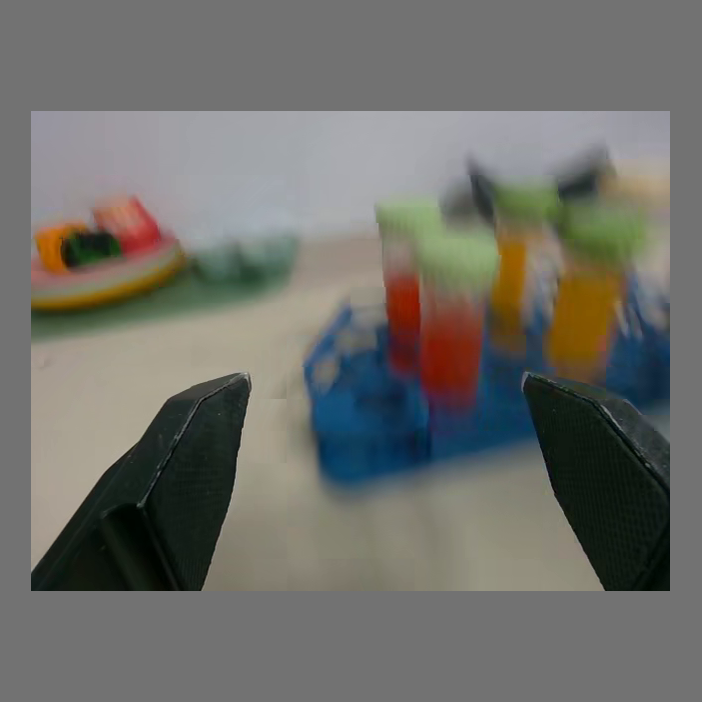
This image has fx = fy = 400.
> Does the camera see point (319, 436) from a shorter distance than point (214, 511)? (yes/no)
No
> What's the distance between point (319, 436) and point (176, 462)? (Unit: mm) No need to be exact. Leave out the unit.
120
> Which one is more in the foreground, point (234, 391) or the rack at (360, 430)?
point (234, 391)
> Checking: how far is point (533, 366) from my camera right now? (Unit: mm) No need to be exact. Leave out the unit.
208
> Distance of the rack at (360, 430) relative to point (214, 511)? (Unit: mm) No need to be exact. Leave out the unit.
110
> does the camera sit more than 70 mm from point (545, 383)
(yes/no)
Yes
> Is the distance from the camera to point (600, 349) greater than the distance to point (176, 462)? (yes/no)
Yes
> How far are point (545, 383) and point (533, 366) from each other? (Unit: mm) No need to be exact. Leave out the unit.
127
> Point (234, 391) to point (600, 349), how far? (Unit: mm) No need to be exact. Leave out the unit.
175
